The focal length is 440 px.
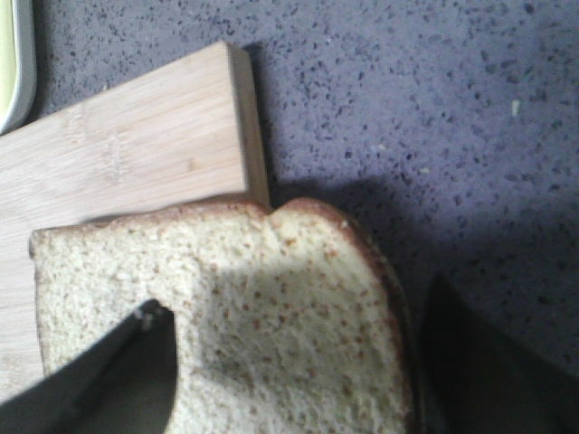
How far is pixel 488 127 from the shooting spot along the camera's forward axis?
138 mm

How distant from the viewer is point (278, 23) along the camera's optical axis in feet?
0.57

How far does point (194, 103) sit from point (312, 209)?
2.83 inches

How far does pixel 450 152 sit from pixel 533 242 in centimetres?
3.6

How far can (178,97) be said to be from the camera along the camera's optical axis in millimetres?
172

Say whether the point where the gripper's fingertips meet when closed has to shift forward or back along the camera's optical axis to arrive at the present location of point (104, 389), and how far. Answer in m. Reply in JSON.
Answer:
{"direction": "back", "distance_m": 0.039}

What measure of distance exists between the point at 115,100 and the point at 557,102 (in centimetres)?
16.1

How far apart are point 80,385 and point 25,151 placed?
0.17 metres

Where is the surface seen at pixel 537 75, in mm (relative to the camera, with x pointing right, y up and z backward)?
(74, 39, -132)

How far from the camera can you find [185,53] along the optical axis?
0.632 ft

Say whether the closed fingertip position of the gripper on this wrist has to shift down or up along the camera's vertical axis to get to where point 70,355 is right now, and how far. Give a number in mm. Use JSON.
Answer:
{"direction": "down", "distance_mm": 25}

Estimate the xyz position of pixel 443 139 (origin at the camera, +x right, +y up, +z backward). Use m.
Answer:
(0.050, 0.021, -0.143)

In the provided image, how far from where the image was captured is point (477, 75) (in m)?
0.14

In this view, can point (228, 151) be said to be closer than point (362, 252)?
No

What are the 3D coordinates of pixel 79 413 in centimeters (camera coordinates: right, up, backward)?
(-3.2, -3.2, -6.9)

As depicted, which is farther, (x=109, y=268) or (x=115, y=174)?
(x=115, y=174)

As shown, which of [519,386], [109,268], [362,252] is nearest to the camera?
[519,386]

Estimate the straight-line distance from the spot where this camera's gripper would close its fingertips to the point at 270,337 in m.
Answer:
0.02

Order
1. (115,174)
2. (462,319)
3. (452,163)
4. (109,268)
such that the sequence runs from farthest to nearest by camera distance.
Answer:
(115,174) → (109,268) → (452,163) → (462,319)

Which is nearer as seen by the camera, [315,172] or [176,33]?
[315,172]

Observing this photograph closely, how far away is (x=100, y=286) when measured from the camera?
0.16 meters

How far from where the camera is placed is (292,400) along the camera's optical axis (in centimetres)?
12.5

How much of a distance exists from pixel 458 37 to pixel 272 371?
0.12 m

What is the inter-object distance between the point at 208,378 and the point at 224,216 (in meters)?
0.05

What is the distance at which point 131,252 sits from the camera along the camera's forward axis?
157 mm

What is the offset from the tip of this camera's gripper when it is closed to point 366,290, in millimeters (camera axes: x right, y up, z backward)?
(18, 10, -2)

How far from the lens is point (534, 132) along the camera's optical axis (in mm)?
132
